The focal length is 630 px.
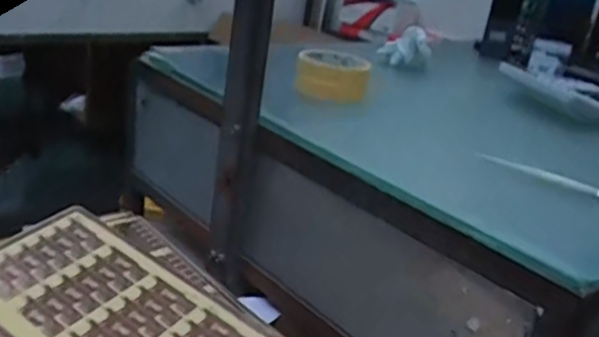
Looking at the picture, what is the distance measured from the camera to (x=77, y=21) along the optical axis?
143.5 cm

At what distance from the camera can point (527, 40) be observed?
3.573 ft

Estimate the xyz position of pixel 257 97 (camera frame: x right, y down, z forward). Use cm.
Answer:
(-4.1, -7.0, 62.2)

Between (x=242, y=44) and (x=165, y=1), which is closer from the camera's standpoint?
(x=242, y=44)

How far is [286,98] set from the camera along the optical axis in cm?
75.7

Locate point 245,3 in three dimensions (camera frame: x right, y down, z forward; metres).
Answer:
(-0.050, -0.154, 0.594)

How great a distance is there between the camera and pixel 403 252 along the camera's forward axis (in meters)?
0.526

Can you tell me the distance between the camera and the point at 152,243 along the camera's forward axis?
711 mm

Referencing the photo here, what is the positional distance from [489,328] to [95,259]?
28.8 centimetres

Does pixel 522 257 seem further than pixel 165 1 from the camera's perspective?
No

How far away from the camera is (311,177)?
59.1 centimetres

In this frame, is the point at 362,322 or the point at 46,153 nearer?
the point at 362,322

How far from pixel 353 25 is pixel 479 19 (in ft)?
1.193

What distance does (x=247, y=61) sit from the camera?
613mm

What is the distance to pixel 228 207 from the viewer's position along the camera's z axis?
67.5 centimetres

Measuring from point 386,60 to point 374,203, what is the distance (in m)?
0.442

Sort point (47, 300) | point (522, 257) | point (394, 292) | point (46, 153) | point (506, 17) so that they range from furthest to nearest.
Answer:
point (46, 153) > point (506, 17) > point (394, 292) > point (522, 257) > point (47, 300)

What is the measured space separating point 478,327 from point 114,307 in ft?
0.881

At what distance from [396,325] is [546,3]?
2.497ft

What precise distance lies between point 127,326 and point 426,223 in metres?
0.245

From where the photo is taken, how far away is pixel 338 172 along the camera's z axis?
562 millimetres

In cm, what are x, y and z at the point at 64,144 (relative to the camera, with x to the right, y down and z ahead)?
(-66.9, -6.9, 180.8)

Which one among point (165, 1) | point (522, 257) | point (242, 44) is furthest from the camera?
point (165, 1)
